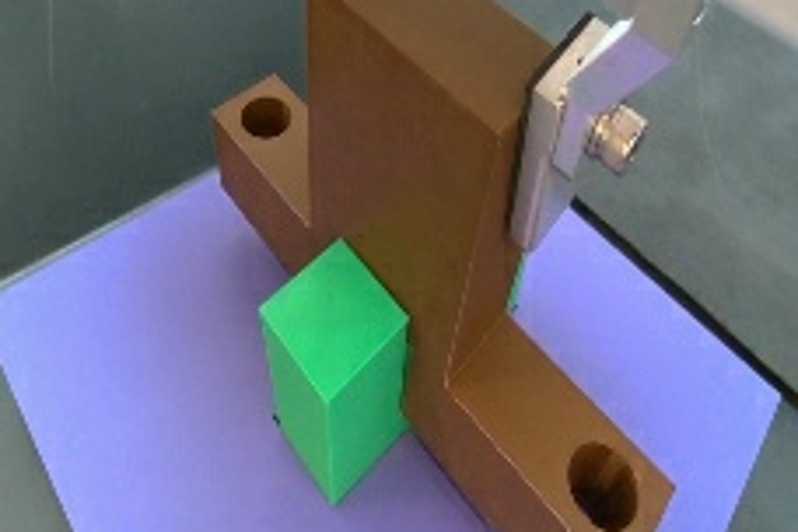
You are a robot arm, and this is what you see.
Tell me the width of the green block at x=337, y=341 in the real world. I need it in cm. 5.3 cm.
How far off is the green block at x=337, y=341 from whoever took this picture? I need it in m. 0.150 m.
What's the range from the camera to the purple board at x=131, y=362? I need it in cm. 19.6 cm.
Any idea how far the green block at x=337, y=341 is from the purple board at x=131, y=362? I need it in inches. 3.7 in.
